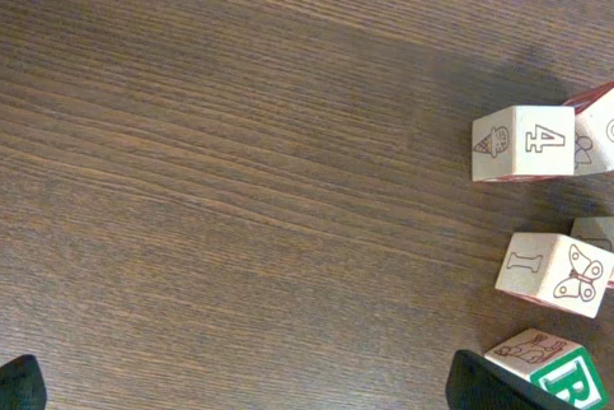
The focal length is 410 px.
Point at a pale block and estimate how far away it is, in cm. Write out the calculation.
Pixel: (523, 138)
Endpoints: (523, 106), (523, 180)
Size in the image = 180 - 106 = 74 px
Actual size ≈ 3.2 cm
Depth = focal length × actual size / size in the image = 410 × 3.2 / 74 = 17.7 cm
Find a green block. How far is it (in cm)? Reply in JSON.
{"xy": [568, 380], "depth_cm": 18.0}
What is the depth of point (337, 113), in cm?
20.3
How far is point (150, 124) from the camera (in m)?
0.20
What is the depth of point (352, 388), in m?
0.20
